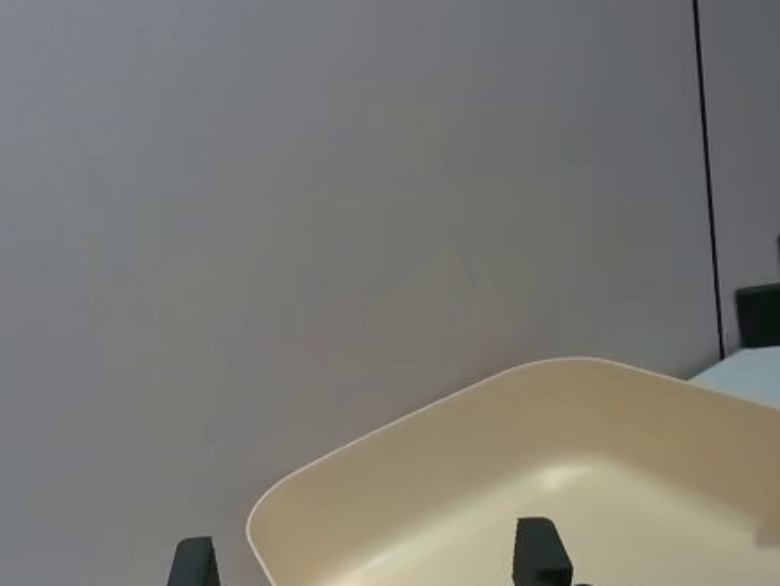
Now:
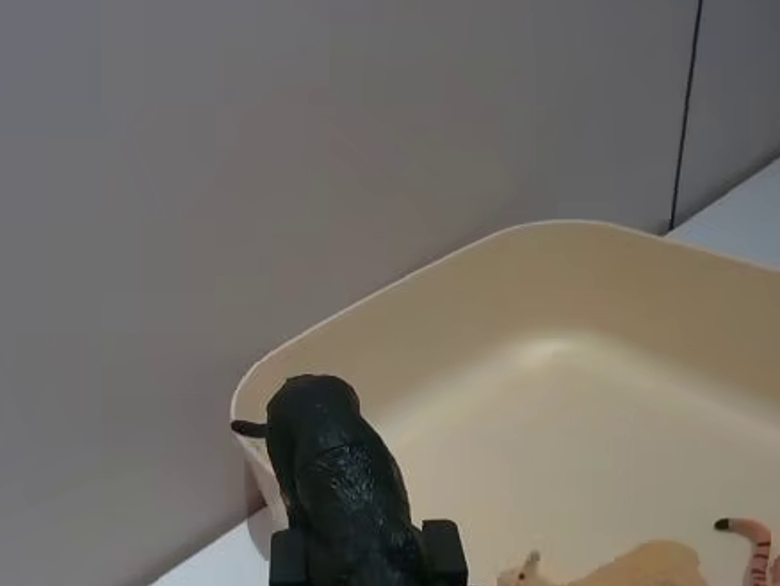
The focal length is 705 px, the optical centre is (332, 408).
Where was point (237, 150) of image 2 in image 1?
[250, 319]
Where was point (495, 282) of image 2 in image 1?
[508, 413]
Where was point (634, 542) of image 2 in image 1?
out of view
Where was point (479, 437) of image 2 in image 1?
[487, 551]
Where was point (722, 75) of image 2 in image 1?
[751, 216]
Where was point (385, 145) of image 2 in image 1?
[383, 306]
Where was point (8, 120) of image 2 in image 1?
[77, 312]
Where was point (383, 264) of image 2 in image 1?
[394, 400]
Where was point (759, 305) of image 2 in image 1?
[730, 426]
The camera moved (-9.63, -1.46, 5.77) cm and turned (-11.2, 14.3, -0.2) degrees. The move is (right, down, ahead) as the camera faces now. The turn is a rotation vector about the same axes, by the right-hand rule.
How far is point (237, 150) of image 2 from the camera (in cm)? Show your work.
Same point in image 1: (250, 319)
Lens distortion: small
Without the rotation = (250, 319) rotated by (11.2, -14.3, 0.2) degrees = (54, 161)
Parallax in x = 54 − 237 = -183 px
Pixels from centre = 54 − 332 = -278 px
Depth = (focal length × move right − pixels from centre × move ahead) ÷ parallax = (705 × (-9.63) − (-278) × 5.77) ÷ (-183) = (-6789.15 − (-1604.06)) ÷ (-183) = -5185.09 ÷ (-183) = 28.3 cm
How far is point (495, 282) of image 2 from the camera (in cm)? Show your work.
Same point in image 1: (508, 413)
Lens distortion: small
Without the rotation = (508, 413) rotated by (11.2, -14.3, 0.2) degrees = (330, 275)
Parallax in x = 330 − 495 = -165 px
Pixels from centre = 330 − 332 = -2 px
Depth = (focal length × move right − pixels from centre × move ahead) ÷ parallax = (705 × (-9.63) − (-2) × 5.77) ÷ (-165) = (-6789.15 − (-11.54)) ÷ (-165) = -6777.61 ÷ (-165) = 41.1 cm
